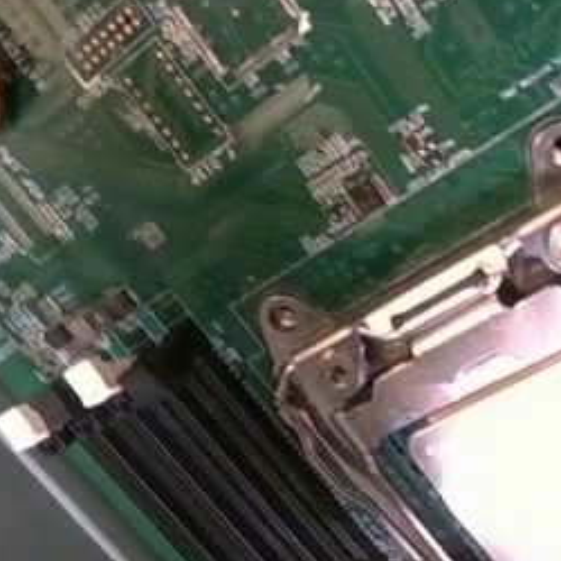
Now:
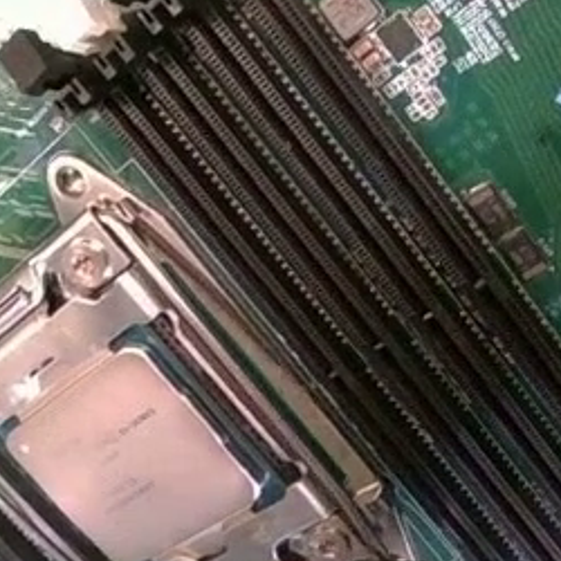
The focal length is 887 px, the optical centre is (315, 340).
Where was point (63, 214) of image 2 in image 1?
[542, 188]
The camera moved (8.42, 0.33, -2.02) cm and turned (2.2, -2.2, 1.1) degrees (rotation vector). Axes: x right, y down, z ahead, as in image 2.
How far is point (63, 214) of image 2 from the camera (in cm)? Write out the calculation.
Match in image 1: (542, 188)
Lens distortion: small
With the camera's turn undone = (542, 188) rotated by (-2.2, 2.2, -1.1) degrees = (575, 217)
Shift in x = 575 - 63 = 512 px
Pixels from centre = 575 - 315 = 260 px
Depth = (focal length * move right - pixels from centre * move ahead) / shift = (887 * 8.42 - 260 * (-2.02)) / 512 = (7468.54 - (-525.2)) / 512 = 7993.74 / 512 = 15.6 cm
